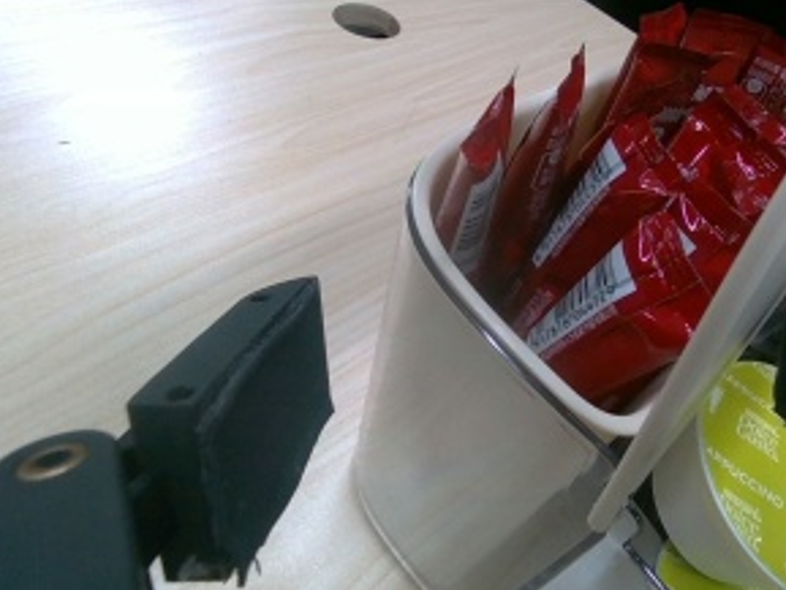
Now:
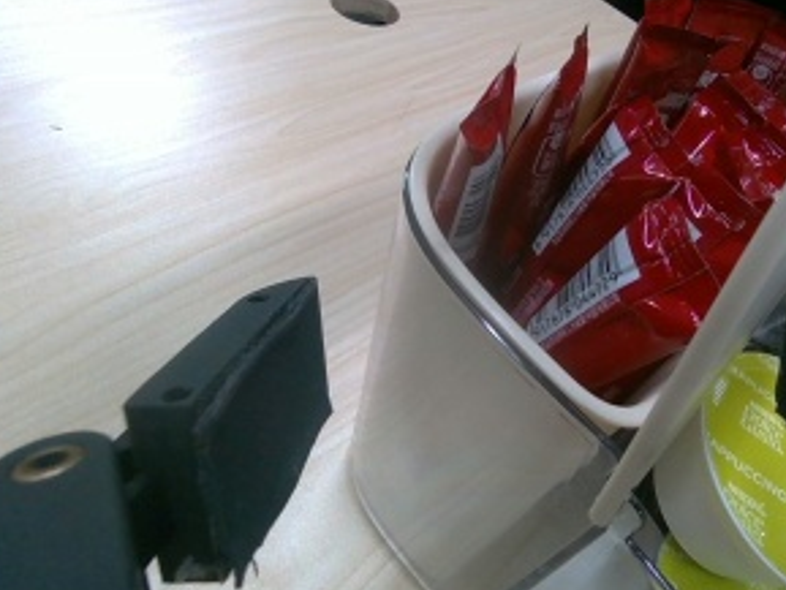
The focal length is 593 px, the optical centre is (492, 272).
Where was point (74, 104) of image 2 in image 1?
[82, 119]
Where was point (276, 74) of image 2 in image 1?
[279, 88]
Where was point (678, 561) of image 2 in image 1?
[677, 567]
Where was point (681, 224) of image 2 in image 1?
[675, 238]
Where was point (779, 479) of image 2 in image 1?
[774, 486]
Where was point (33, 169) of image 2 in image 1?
[42, 184]
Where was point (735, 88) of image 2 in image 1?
[730, 103]
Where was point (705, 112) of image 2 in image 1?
[700, 126]
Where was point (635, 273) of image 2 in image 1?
[630, 286]
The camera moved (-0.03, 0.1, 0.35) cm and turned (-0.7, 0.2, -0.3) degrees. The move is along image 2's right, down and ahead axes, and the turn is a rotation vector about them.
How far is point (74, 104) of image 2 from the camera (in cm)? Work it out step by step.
Match in image 1: (82, 119)
Lens distortion: small
With the camera's turn undone = (82, 119) rotated by (0.7, -0.2, 0.3) degrees = (78, 109)
Shift in y = 109 - 104 = 5 px, too small to triangulate
Depth ≈ 28.1 cm
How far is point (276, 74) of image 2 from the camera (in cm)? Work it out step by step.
Match in image 1: (279, 88)
Lens distortion: small
With the camera's turn undone = (279, 88) rotated by (0.7, -0.2, 0.3) degrees = (277, 79)
Shift in y = 79 - 74 = 5 px, too small to triangulate
Depth ≈ 34.1 cm
